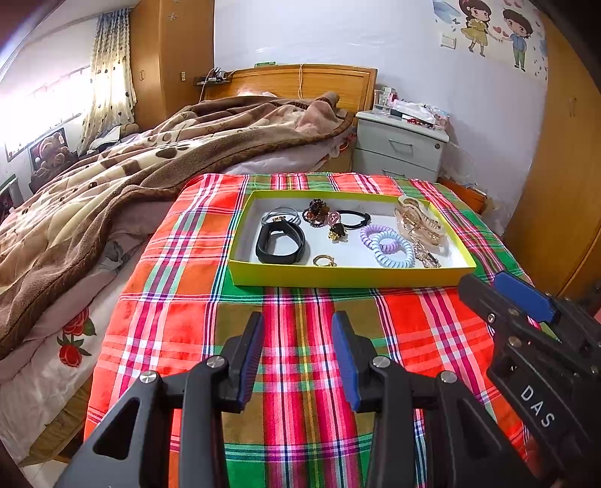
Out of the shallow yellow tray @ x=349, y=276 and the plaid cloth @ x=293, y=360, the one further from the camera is the shallow yellow tray.
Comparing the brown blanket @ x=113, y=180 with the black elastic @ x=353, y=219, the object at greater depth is the brown blanket.
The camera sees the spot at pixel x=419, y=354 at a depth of 17 cm.
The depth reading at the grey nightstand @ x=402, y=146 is 80 cm.
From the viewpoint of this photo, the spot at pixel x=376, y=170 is 92 cm away.
